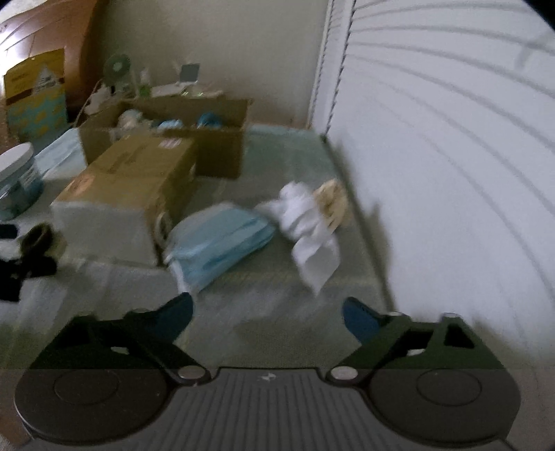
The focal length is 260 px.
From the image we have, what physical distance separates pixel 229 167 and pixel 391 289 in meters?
0.22

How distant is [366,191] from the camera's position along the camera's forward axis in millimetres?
289

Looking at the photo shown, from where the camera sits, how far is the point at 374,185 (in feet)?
0.88

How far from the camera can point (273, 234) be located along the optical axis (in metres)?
0.22

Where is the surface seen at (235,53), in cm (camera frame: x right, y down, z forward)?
(-12.0, -67.6, 77.2)

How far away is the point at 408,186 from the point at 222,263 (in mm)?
168

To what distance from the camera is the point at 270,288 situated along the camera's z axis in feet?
0.63

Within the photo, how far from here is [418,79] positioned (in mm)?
168

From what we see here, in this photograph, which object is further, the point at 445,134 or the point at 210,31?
the point at 210,31

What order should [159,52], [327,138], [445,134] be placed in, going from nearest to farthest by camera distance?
[445,134], [327,138], [159,52]

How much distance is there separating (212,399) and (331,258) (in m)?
0.17

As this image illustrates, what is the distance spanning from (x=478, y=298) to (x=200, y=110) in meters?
0.41

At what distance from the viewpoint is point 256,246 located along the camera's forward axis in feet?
0.69

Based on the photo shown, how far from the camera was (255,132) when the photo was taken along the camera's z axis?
41.3 cm

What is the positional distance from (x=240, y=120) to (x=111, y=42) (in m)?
0.89

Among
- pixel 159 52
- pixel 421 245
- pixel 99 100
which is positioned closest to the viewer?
pixel 421 245

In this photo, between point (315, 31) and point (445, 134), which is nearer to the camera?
point (445, 134)

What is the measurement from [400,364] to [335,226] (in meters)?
0.18

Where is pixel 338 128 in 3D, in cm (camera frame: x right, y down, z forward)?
(12.3, -19.4, 42.0)

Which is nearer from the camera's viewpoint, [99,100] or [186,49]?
[99,100]

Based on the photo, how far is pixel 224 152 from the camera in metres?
0.27

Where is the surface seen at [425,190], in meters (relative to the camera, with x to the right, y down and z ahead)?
(0.123, -0.037, 0.174)

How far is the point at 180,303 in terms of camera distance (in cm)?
11.2
